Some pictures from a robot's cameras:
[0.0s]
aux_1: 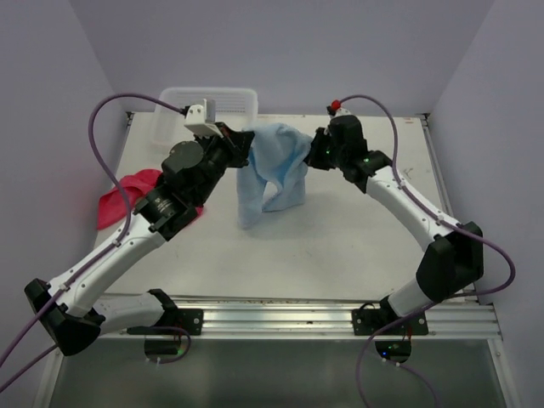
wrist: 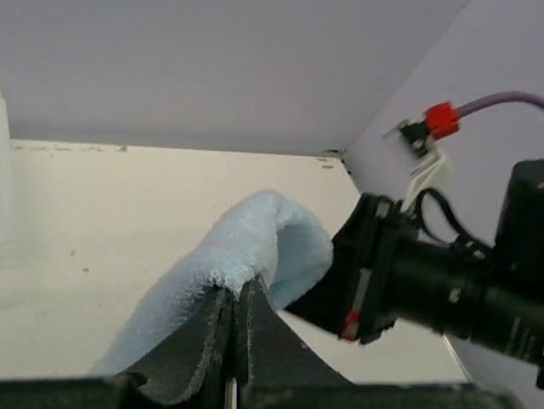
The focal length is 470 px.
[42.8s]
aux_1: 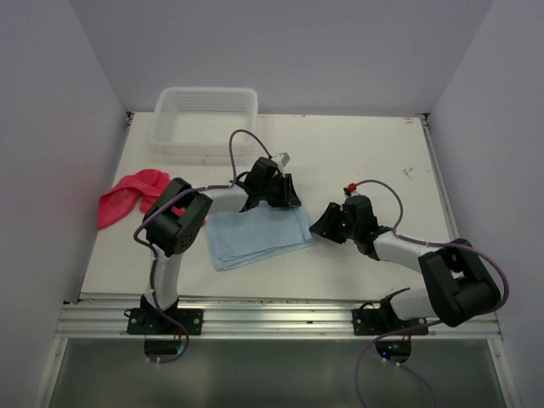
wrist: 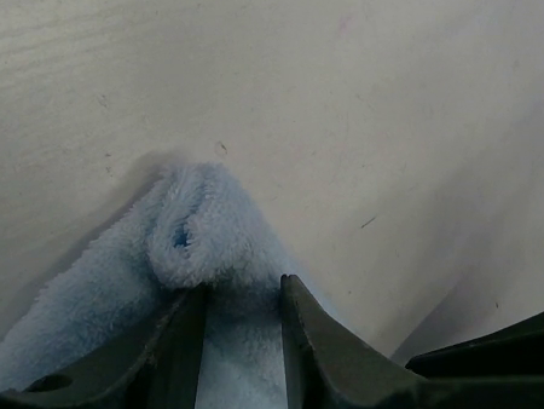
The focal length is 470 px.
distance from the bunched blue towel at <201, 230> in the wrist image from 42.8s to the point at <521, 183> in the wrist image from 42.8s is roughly 9.4 inches
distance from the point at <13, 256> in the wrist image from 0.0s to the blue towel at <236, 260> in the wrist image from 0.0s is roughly 18.6 inches
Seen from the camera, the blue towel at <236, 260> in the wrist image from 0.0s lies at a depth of 5.5 inches.
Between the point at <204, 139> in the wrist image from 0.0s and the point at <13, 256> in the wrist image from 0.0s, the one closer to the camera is the point at <13, 256> in the wrist image from 0.0s.
